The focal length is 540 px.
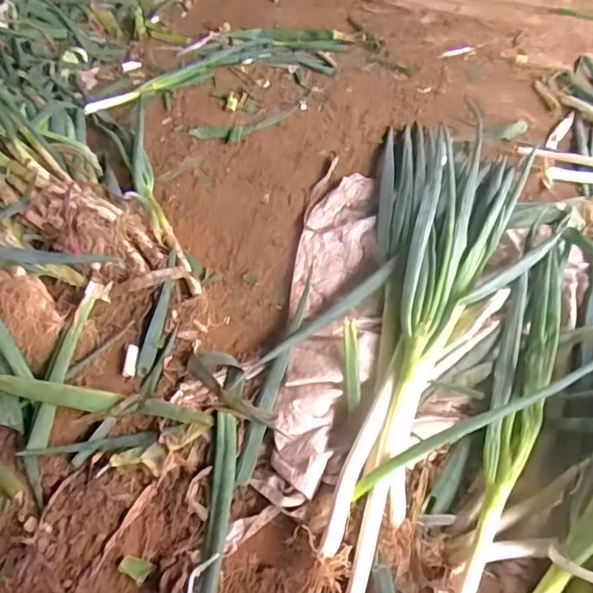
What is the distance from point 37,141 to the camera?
3.877ft

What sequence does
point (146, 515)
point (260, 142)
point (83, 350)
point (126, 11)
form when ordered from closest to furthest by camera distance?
1. point (146, 515)
2. point (83, 350)
3. point (260, 142)
4. point (126, 11)

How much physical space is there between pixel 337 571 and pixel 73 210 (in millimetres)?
841

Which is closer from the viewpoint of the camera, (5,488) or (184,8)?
(5,488)

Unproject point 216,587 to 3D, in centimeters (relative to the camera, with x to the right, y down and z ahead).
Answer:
(-10.2, 37.0, 68.0)

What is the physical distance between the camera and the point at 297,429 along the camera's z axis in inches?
31.40

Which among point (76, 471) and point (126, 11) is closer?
point (76, 471)

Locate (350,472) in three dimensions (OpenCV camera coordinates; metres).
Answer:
(0.072, 0.234, 0.715)

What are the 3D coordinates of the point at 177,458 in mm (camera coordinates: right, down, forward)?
(-179, 244, 806)

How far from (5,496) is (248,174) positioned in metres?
0.88

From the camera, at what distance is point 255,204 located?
1268 millimetres

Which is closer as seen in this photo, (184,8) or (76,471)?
(76,471)

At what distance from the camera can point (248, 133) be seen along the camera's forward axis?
4.717ft

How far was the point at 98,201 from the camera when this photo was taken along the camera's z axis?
1.13m

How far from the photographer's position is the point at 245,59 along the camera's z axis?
170.5 cm

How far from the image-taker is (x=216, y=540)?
71.2cm

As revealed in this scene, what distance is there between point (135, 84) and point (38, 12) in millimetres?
495

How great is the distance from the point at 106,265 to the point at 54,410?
27.9 centimetres

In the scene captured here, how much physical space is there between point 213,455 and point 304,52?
1.34 meters

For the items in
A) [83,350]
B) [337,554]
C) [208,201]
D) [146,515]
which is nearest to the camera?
[337,554]

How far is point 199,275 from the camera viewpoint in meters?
1.06

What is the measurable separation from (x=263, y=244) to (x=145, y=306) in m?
0.31

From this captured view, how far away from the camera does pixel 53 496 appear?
0.78 metres
